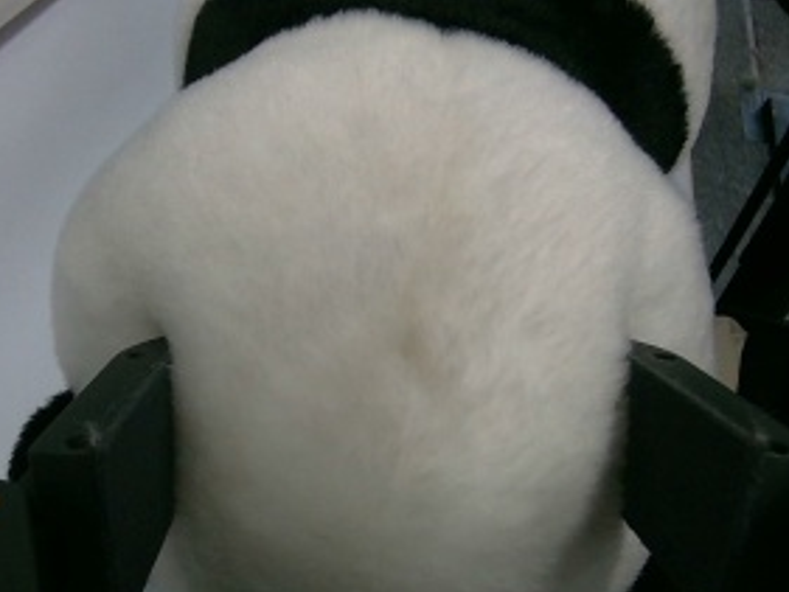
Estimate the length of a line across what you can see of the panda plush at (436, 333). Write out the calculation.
Physical size ≈ 11.9 cm
Edge pixels: (57, 333), (711, 333)
Size in pixels = 711 - 57 = 654 px
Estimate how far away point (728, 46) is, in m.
1.38
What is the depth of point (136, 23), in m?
0.29
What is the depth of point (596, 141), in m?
0.09
